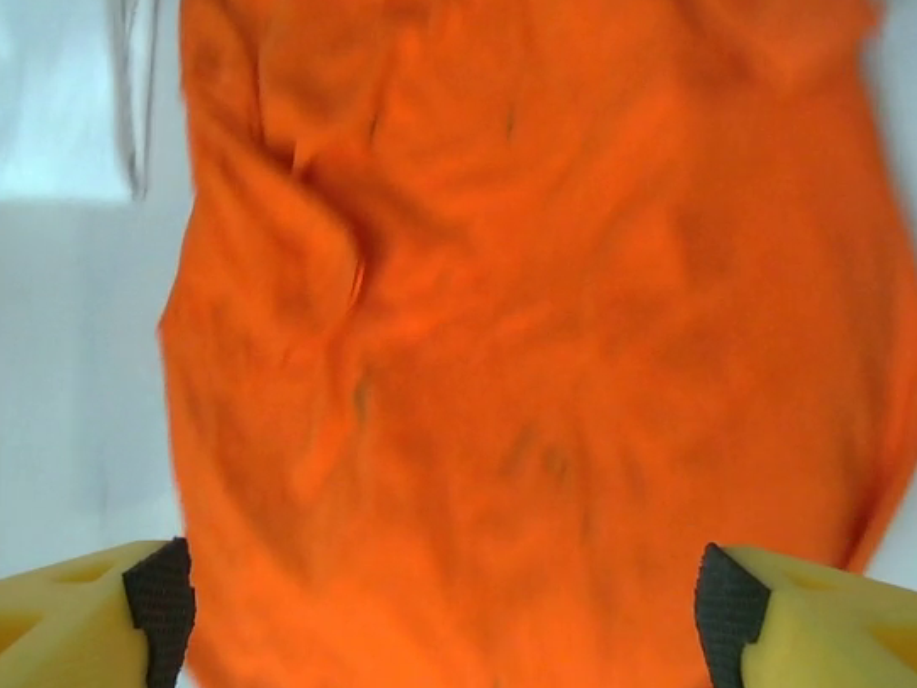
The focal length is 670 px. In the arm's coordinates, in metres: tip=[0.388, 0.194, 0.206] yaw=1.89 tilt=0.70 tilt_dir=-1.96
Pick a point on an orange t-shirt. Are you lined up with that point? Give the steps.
Orange t-shirt: pixel (541, 321)
Going straight down, the gripper lands at: (710, 412)
Gap right in the image ≈ -0.071 m
Gap up in the image ≈ 0.034 m
Image right, in the arm's axes = (cos(yaw), sin(yaw)) = (cos(1.89), sin(1.89)) = (-0.314, 0.949)
Image up, in the arm's axes = (-sin(yaw), cos(yaw)) = (-0.949, -0.314)
Move = gap right * image right + gap up * image up = -0.071 * (-0.314, 0.949) + 0.034 * (-0.949, -0.314) = (-0.010, -0.078) m
Target = tip + move = (0.388, 0.194) + (-0.010, -0.078) = (0.378, 0.116) m
Length of the move = sqrt((-0.010)^2 + (-0.078)^2) = 0.079 m
Lined up (within 0.02 m)? 0.079 >= 0.02, so no
